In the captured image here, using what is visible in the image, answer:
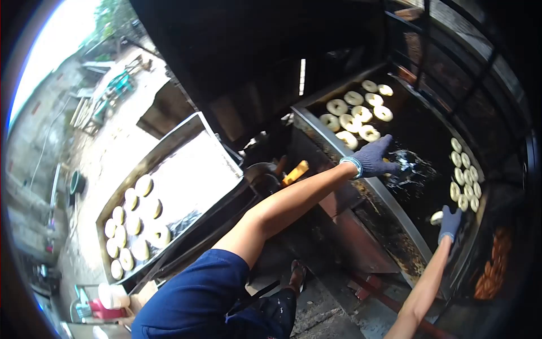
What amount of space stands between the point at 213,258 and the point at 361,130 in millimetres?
706

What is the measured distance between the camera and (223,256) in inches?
8.00

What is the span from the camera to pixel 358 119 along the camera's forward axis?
67.3 cm

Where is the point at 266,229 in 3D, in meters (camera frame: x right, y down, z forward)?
(-0.010, 0.094, 0.283)

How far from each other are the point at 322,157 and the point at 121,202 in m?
0.913

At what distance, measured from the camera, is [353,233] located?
80.0 centimetres

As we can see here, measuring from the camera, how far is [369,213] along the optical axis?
62.1 centimetres

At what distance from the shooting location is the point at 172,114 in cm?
71.1

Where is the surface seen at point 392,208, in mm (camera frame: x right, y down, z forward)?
(401, 115, 470)

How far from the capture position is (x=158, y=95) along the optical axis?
586 mm

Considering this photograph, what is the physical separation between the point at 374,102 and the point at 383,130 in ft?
0.522

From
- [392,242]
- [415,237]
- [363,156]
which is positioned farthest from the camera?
[392,242]

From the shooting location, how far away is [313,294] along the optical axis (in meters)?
1.053

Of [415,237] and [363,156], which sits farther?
[415,237]

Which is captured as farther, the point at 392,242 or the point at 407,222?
the point at 392,242

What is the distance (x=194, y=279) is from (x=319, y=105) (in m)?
0.747

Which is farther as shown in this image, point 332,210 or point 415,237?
point 332,210

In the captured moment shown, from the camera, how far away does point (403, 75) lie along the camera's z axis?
692mm

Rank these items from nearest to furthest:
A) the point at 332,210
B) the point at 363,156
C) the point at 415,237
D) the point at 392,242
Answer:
the point at 363,156 < the point at 415,237 < the point at 392,242 < the point at 332,210

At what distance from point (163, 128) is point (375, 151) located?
0.846m

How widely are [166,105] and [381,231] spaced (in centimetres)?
110.4

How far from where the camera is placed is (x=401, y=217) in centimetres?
44.3

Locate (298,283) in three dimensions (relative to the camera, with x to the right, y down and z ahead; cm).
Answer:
(18.4, 77.2, 103.8)
